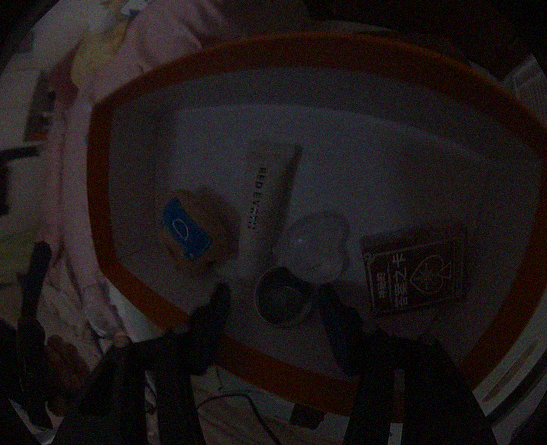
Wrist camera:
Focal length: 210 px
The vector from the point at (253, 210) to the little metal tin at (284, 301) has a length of five centimetres.
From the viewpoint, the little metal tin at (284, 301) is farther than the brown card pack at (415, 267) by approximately three centimetres.
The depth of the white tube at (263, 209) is twelve centimetres.
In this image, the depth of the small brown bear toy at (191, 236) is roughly twelve centimetres.
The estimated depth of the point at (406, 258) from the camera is eight centimetres.
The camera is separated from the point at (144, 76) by six centimetres.
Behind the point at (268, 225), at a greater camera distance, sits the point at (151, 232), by four centimetres.
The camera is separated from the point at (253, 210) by twelve centimetres.
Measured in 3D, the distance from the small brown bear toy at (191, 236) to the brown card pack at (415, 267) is twelve centimetres.
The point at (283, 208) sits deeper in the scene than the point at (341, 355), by five centimetres.
